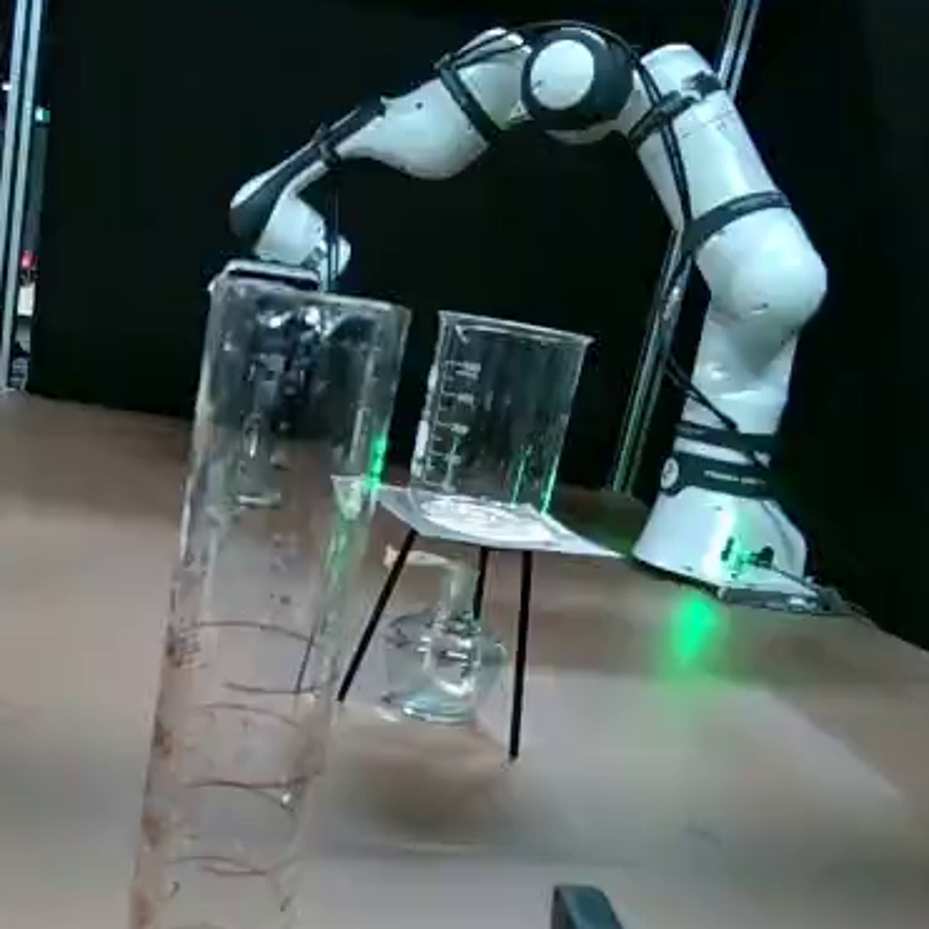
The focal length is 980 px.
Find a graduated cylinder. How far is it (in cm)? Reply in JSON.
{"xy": [234, 772], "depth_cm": 16.6}
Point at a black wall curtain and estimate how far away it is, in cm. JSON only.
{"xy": [274, 121], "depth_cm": 157.4}
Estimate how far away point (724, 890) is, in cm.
47.6
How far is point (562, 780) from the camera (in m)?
0.564
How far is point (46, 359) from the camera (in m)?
1.678
